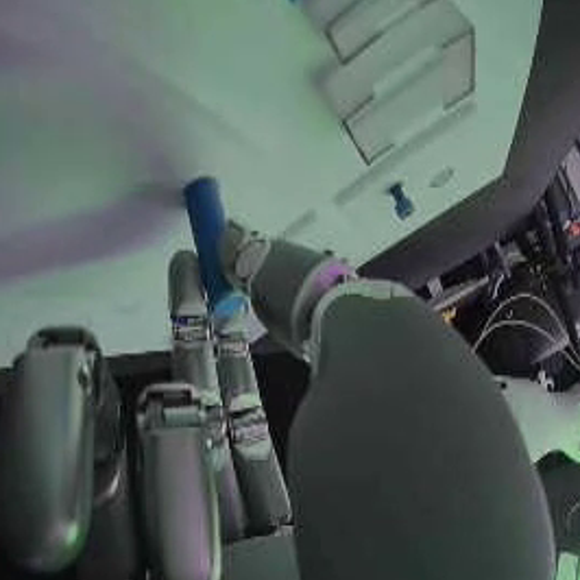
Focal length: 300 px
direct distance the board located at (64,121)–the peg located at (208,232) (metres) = 0.067
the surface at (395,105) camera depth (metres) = 0.128
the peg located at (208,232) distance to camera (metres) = 0.120
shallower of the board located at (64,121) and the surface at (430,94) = board located at (64,121)
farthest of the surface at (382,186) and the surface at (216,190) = surface at (382,186)
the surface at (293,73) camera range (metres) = 0.114
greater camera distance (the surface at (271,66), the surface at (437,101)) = surface at (437,101)
